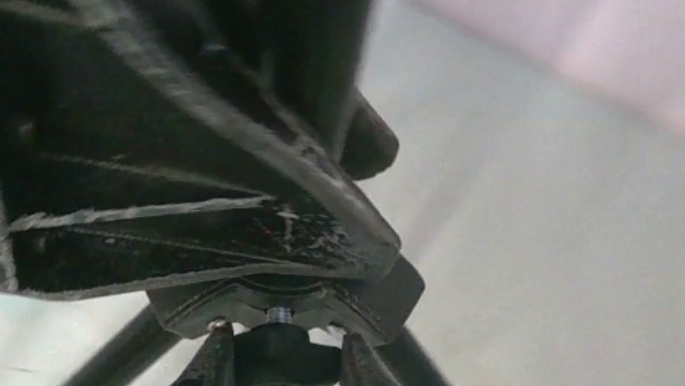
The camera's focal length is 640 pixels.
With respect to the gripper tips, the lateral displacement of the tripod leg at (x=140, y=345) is 3.9 centimeters left.
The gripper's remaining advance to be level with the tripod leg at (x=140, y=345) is 0.9 centimeters.
